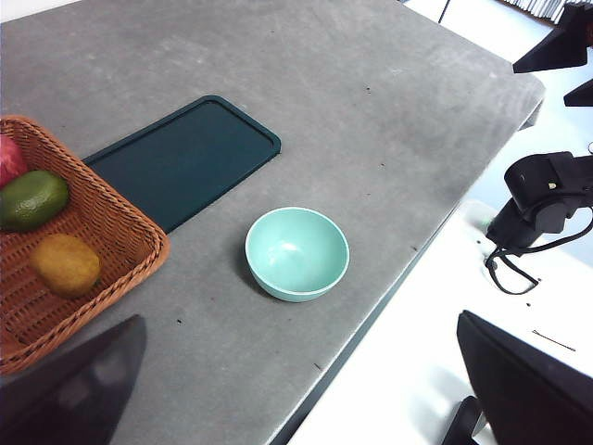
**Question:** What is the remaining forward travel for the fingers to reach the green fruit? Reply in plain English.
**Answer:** Around 333 mm forward.

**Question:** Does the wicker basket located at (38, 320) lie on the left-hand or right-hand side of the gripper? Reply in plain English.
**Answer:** Left, as far as I can tell.

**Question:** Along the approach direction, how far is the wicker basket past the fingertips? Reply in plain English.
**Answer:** 261 mm forward.

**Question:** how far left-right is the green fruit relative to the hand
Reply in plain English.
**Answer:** Best guess: 292 mm left.

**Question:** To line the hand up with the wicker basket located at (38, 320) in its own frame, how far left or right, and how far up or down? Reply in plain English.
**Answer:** It's 269 mm left and 171 mm down in the gripper's frame.

